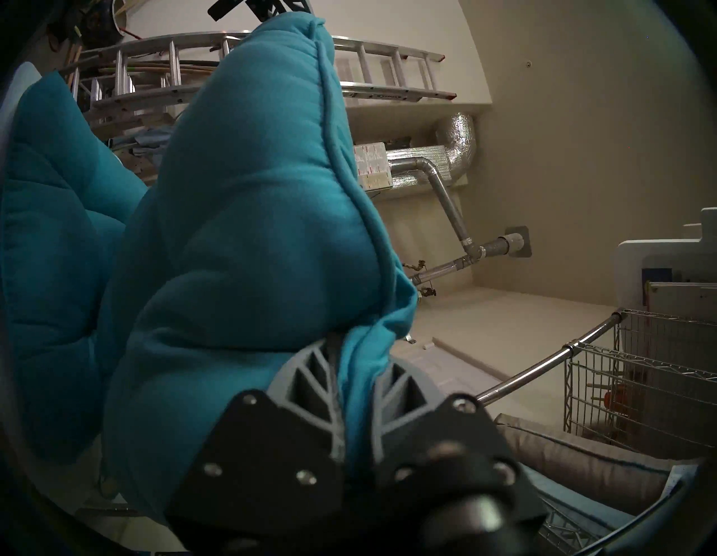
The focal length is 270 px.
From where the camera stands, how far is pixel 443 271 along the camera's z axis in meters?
2.511

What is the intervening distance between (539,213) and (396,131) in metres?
1.490

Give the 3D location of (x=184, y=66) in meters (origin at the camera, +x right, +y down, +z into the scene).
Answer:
(-1.066, -1.273, 1.419)

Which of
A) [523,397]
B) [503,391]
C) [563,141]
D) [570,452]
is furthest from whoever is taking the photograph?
[563,141]

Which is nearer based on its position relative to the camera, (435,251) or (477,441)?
(477,441)

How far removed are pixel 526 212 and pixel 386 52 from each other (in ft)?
5.709

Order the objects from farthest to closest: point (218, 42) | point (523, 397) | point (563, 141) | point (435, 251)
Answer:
point (435, 251) > point (563, 141) > point (218, 42) > point (523, 397)

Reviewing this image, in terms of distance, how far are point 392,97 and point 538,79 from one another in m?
1.162

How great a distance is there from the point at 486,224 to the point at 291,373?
3.001 metres

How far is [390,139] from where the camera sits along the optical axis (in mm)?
2709

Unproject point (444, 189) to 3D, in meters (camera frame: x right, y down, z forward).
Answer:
(0.735, -0.673, 2.190)

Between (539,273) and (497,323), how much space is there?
2.378 ft

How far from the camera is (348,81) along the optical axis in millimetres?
1802

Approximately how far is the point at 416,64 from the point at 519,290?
220.9 centimetres

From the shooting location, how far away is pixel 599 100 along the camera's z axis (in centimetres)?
140.0

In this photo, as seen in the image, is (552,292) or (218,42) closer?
(218,42)

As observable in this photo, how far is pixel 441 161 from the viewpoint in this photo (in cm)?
233.7

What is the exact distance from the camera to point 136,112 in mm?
1230

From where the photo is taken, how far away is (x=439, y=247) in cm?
299.6

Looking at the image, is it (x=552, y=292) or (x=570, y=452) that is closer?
(x=570, y=452)

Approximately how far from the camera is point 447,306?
2649 millimetres

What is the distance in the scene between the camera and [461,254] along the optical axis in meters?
3.078

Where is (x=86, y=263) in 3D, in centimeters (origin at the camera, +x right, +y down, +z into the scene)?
(-33.7, -0.9, 28.3)
